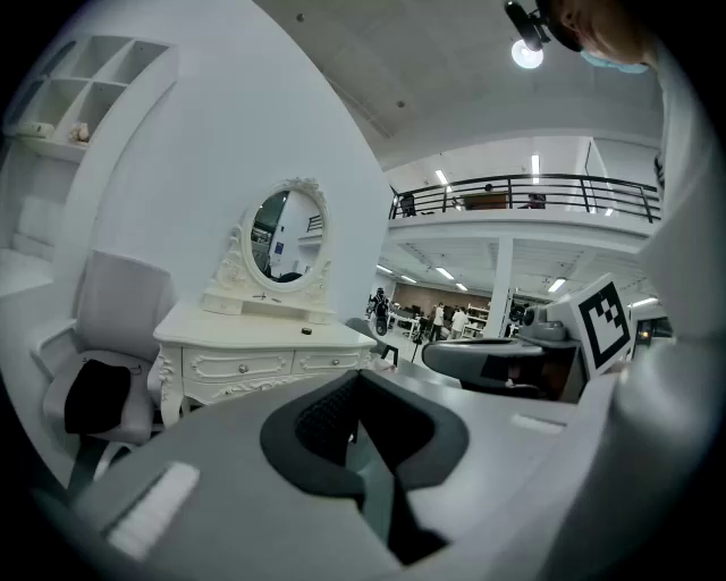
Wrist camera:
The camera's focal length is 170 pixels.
Prompt: Please compare the spot at pixel 244,326 and the spot at pixel 496,212 and say which is nearer to the camera.
Response: spot at pixel 244,326

Prompt: Which sits further from the lens, the spot at pixel 336,262 or the spot at pixel 393,263?
Response: spot at pixel 393,263

Prompt: Is the spot at pixel 501,253 nearer to the camera than the spot at pixel 395,135, or the other way round?
Response: spot at pixel 501,253

Prompt: What's the distance from my viewpoint to the spot at pixel 210,300 in m?
Response: 0.60

